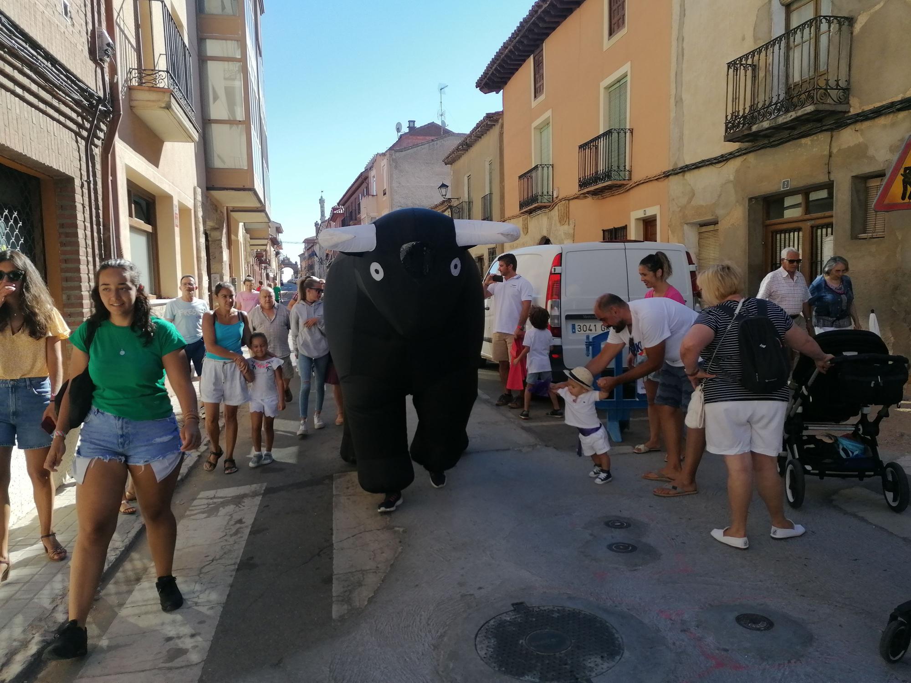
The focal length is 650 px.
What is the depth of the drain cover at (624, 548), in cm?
366.0
